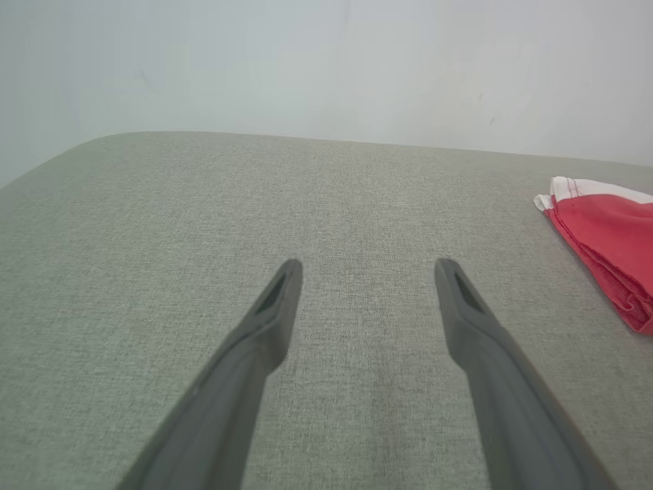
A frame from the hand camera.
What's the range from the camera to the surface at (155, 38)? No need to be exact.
I'd say 54 centimeters.
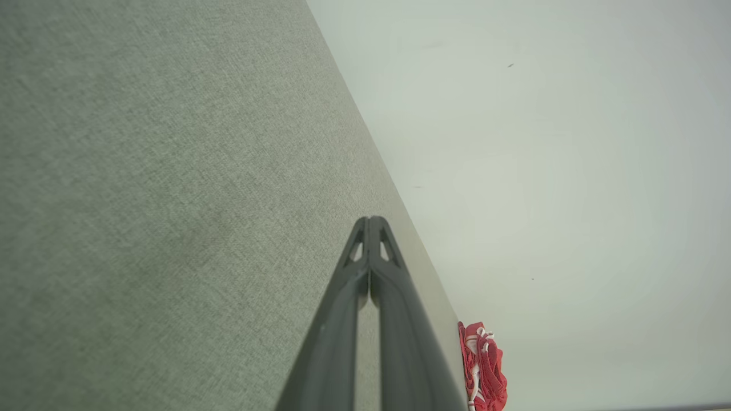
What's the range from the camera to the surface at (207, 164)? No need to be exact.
I'd say 17 centimeters.
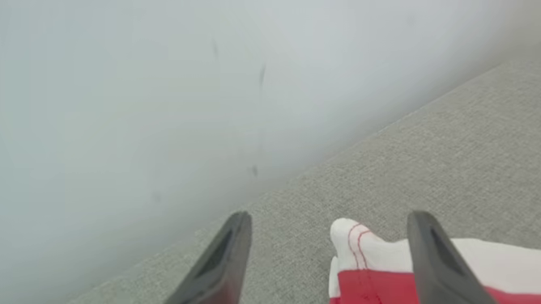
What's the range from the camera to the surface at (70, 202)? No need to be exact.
I'd say 32 centimeters.
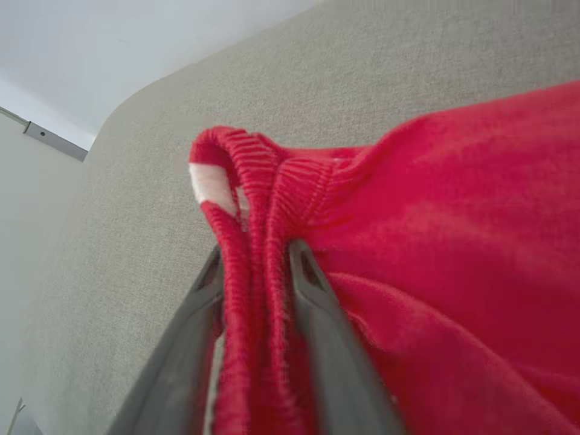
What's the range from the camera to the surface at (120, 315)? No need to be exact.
I'd say 24 centimeters.
